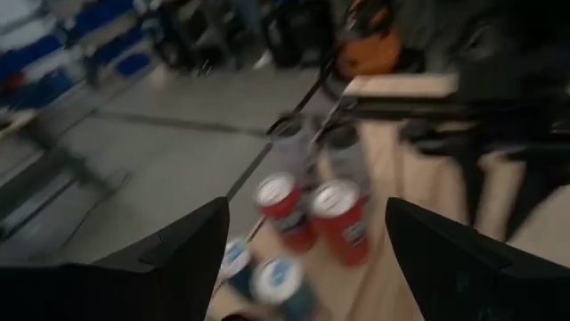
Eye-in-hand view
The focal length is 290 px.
1. What offset, measured in the gripper's frame, separates the fingertips from the blue-tabbed can located at (x=281, y=288)?
left 1.5 cm; down 15.0 cm; forward 12.0 cm
2. Is the canned beverage located at (x=337, y=205) at a distance of less than 37 cm from the tips of the gripper fingers?
yes
